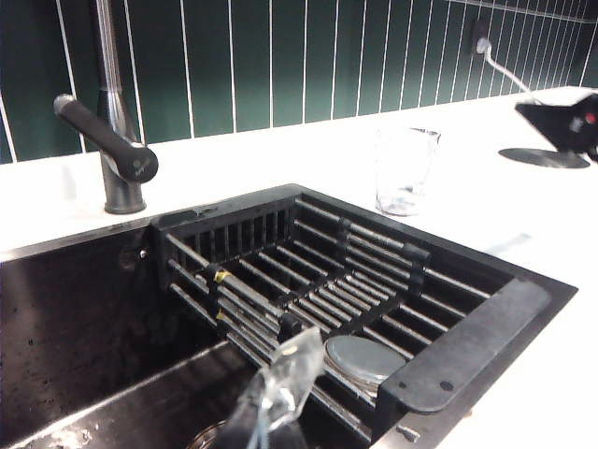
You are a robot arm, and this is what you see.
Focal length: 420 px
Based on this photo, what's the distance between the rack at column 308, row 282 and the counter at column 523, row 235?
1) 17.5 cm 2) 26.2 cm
2)
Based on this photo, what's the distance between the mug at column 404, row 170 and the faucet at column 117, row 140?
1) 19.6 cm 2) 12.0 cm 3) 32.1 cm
3)
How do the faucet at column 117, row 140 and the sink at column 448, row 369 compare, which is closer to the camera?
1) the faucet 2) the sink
2)
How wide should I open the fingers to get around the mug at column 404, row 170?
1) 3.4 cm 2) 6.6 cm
2)
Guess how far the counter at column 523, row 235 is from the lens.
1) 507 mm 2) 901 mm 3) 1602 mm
1)
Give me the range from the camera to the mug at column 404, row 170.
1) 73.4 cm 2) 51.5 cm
2)
